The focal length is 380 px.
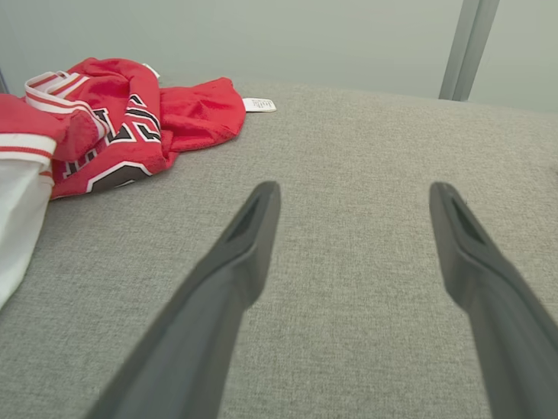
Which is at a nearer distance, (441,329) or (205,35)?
(441,329)

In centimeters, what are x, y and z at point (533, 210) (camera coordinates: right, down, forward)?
(19.2, 0.2, 25.6)

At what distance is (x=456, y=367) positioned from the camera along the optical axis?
0.18 m

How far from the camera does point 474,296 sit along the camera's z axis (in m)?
0.08

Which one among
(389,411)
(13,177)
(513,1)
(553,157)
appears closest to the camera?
(389,411)

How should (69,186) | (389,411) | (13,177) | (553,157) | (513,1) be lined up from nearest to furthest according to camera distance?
(389,411), (13,177), (69,186), (553,157), (513,1)

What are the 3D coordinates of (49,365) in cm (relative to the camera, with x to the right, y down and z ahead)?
(-10.4, 7.1, 19.3)

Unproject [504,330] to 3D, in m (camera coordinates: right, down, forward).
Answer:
(0.042, 0.023, 0.065)

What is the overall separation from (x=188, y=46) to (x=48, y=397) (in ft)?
2.14

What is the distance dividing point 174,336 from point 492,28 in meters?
0.72

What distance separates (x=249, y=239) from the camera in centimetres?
9.0

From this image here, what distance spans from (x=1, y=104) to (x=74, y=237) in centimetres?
9.6

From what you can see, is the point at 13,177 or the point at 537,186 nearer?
the point at 13,177

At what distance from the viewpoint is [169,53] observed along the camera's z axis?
717 mm

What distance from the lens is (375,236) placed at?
0.791 ft

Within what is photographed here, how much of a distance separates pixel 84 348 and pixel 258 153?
17.4 centimetres

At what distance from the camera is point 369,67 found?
67.8 cm

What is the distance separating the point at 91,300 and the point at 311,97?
283 mm

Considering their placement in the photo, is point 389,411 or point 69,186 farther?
point 69,186

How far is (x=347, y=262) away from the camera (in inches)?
8.95

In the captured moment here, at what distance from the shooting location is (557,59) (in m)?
0.58

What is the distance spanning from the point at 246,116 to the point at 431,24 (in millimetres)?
458

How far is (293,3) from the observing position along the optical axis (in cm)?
63.1
